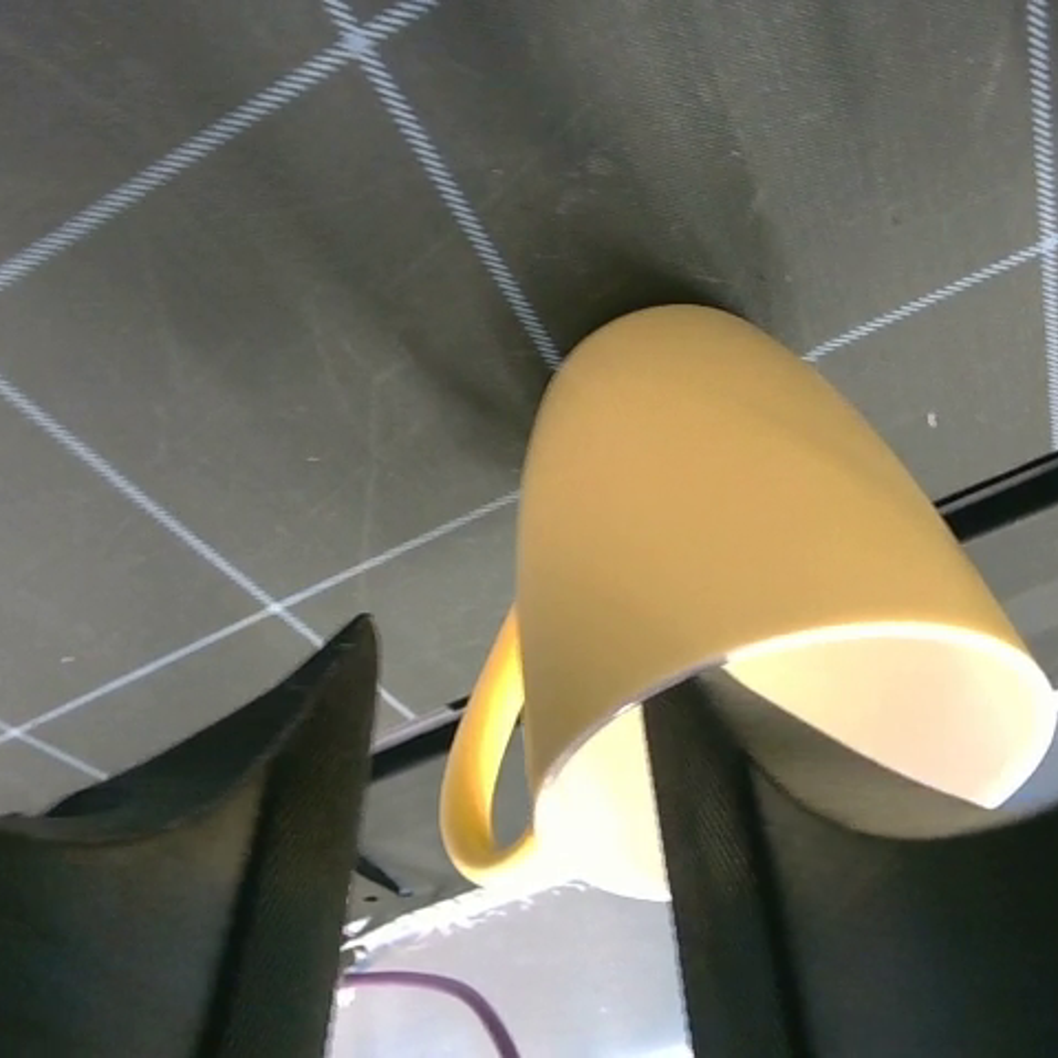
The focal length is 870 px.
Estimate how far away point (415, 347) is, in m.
0.189
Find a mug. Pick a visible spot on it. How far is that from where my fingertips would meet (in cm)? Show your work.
Where the fingertips would meet: pixel (507, 640), depth ≈ 14.9 cm
Mug: pixel (717, 516), depth ≈ 12.9 cm
Forward = object depth − fingertip depth = 12.9 − 14.9 = -2.0 cm
Right of the fingertips ≈ 3.2 cm
Down from the fingertips ≈ -2.1 cm
Distance = √(forward² + right² + down²) = √((-2.0)² + 3.2² + (-2.1)²) = 4.3 cm
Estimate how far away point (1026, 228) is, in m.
0.186
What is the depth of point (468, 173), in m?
0.164
